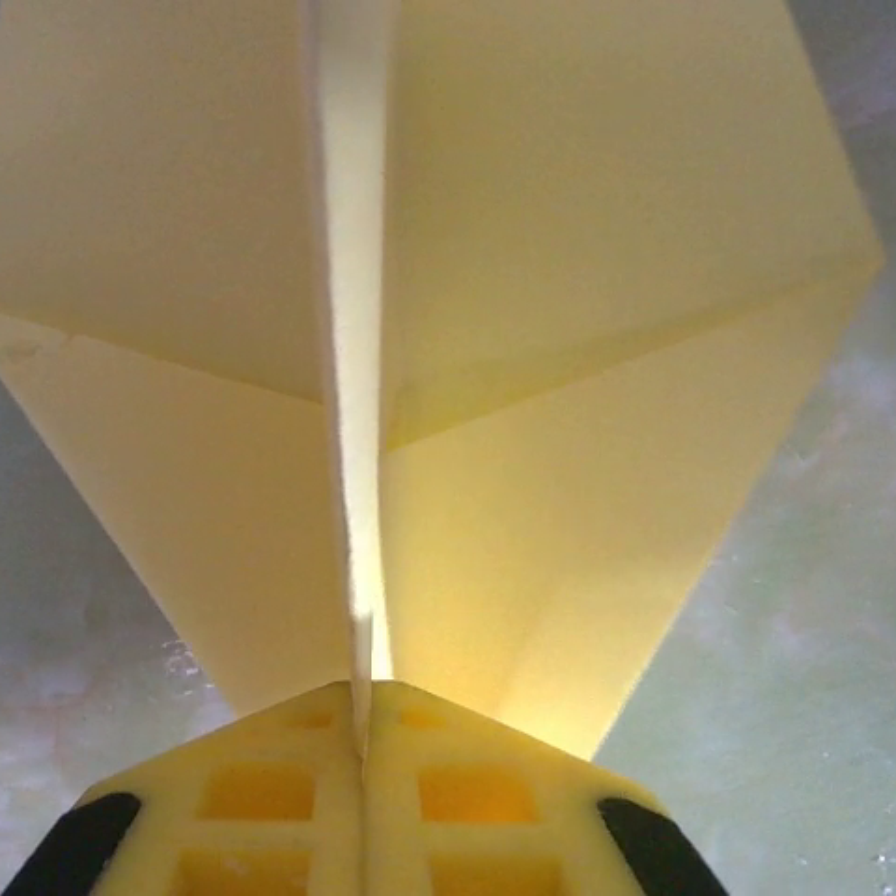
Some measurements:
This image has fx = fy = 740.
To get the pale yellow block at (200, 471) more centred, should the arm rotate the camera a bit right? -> no
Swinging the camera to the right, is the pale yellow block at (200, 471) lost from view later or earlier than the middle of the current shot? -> earlier
